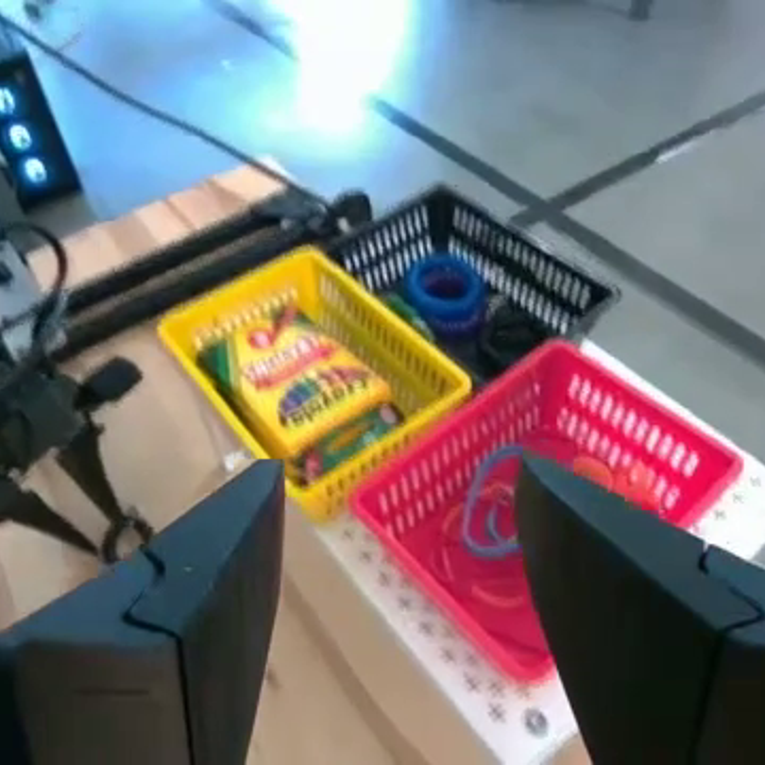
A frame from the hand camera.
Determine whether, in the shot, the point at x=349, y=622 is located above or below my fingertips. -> The point at x=349, y=622 appears below the fingertips in the shot.
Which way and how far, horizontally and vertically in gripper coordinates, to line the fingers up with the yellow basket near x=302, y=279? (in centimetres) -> It's 4 centimetres to the left and 4 centimetres down.
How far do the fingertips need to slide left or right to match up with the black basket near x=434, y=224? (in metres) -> About 0.05 metres to the right, I think.
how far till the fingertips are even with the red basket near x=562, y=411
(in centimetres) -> Roughly 26 centimetres.
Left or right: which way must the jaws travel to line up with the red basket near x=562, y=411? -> Right, no doubt.
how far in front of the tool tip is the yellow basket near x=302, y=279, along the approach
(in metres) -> 0.34 metres or so.
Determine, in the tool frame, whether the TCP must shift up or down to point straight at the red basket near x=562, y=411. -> To aim directly at the red basket near x=562, y=411, the end effector must shift, in its own frame, down.
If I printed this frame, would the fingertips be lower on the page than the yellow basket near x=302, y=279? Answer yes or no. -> Yes.
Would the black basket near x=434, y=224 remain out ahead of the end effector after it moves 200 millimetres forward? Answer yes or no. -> yes
